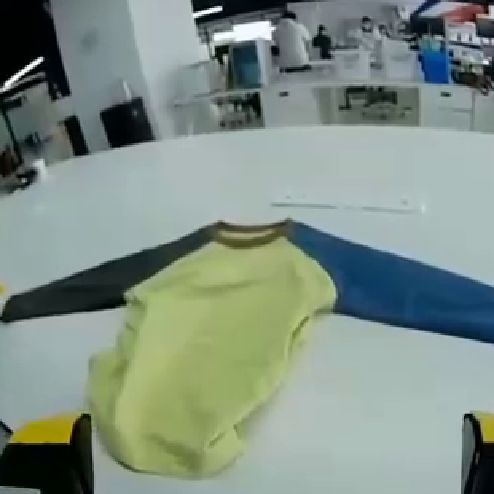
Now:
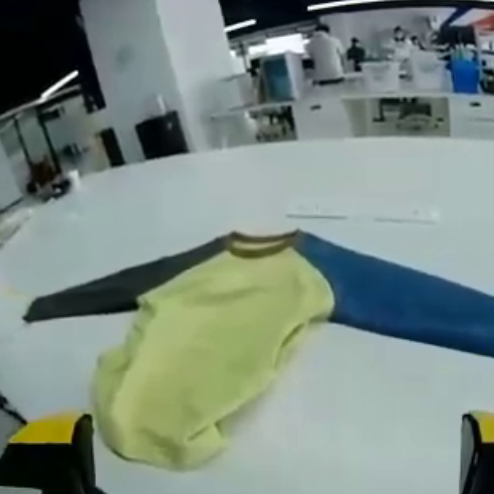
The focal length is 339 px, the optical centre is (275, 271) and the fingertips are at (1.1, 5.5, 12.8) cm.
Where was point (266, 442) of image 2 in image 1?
[277, 441]
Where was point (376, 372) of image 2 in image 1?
[385, 362]
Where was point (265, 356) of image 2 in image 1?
[275, 351]
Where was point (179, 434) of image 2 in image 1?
[194, 440]
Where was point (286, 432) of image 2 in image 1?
[295, 429]
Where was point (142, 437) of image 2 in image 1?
[151, 445]
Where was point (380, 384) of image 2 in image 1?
[390, 375]
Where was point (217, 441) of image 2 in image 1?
[235, 445]
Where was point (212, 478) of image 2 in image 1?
[228, 484]
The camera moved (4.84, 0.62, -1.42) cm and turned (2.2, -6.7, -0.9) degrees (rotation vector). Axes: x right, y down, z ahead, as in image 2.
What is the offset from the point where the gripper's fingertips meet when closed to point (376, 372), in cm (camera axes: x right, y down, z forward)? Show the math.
Same point in image 1: (385, 362)
Lens distortion: small
Without the rotation = (385, 362) rotated by (-2.2, 6.7, 0.9) degrees = (431, 383)
Disparity in x = 431 - 376 = 55 px
Pixels from centre = 431 - 275 = 156 px
Depth = (focal length * move right - pixels from centre * move ahead) / disparity = (339 * 4.84 - 156 * (-1.42)) / 55 = (1640.76 - (-221.52)) / 55 = 1862.28 / 55 = 33.9 cm
Right of the camera ≈ 10.7 cm
Down from the camera ≈ 10.7 cm
Offset = (right, down, depth) - fingertips = (10.7, 10.7, 33.9) - (1.1, 5.5, 12.8) = (9.6, 5.2, 21.1) cm
If I closed now, would that point be between the fingertips? no
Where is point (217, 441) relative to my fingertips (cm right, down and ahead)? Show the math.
Same point in image 1: (235, 445)
Lens distortion: large, but it has little effect on this depth
Without the rotation = (235, 445) rotated by (-2.2, 6.7, 0.9) degrees = (272, 460)
Disparity in x = 272 - 217 = 55 px
Pixels from centre = 272 - 275 = -3 px
Depth = (focal length * move right - pixels from centre * move ahead) / disparity = (339 * 4.84 - (-3) * (-1.42)) / 55 = (1640.76 - 4.26) / 55 = 1636.5 / 55 = 29.8 cm
Right of the camera ≈ -5.7 cm
Down from the camera ≈ 16.7 cm
Offset = (right, down, depth) - fingertips = (-5.7, 16.7, 29.8) - (1.1, 5.5, 12.8) = (-6.8, 11.2, 17.0) cm
If I closed now, would that point be between the fingertips? no
